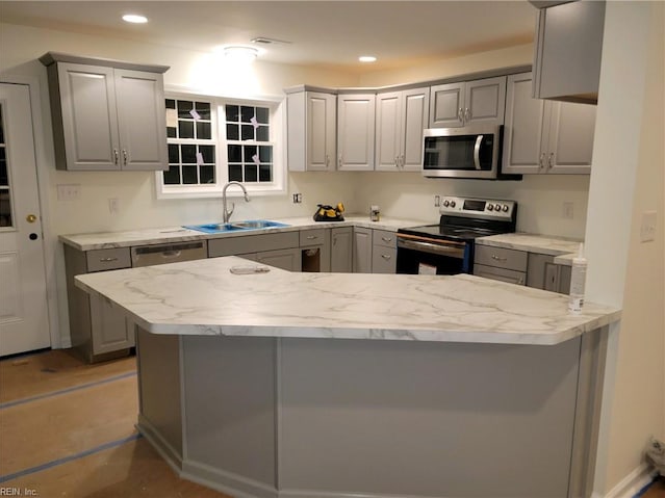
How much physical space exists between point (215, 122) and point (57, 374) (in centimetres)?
251

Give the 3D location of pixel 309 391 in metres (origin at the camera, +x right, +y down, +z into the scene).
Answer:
(-0.09, 0.56, 2.00)

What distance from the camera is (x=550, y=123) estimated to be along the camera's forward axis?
12.2 feet

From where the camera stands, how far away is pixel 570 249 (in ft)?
11.5

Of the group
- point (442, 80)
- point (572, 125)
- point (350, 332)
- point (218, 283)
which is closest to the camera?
point (350, 332)

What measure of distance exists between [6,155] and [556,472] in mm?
3935

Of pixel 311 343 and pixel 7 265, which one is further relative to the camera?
pixel 7 265

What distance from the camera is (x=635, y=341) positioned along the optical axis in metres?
2.10

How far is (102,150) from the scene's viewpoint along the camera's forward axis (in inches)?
148

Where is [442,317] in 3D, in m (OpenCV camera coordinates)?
(0.39, 0.25, 1.83)

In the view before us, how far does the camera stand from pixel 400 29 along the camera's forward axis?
371 centimetres

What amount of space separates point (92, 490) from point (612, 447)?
2.24m

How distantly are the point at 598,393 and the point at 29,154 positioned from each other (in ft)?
12.8

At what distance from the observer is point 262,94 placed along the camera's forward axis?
16.0 feet

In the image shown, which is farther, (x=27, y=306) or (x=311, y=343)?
(x=27, y=306)

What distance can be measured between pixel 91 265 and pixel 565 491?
314cm

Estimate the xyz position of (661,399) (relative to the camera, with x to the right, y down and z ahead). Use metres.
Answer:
(1.53, 0.70, 2.38)

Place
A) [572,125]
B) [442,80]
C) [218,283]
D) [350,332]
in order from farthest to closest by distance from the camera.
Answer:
[442,80] > [572,125] > [218,283] > [350,332]

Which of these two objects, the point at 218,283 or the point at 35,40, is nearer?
the point at 218,283

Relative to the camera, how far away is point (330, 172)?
5488mm

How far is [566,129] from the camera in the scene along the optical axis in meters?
3.62

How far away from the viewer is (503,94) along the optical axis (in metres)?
3.97

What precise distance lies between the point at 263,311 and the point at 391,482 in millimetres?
867
